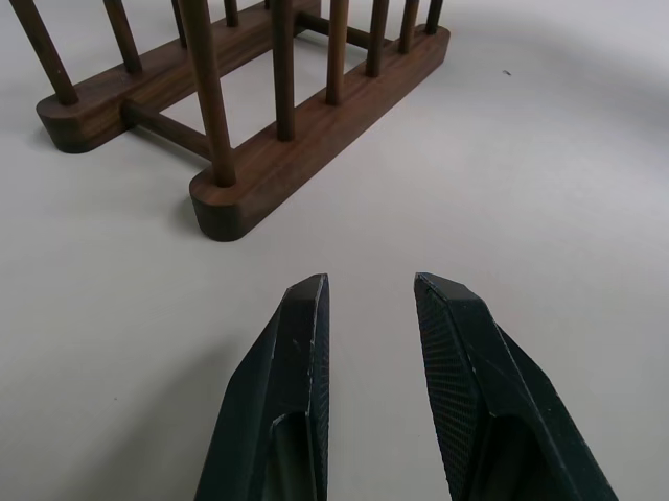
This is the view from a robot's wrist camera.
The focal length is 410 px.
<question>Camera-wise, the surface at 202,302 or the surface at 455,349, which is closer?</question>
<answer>the surface at 455,349</answer>
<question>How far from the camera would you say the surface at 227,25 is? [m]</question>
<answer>0.252 metres</answer>
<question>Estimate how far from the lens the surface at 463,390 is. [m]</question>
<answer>0.066 metres</answer>
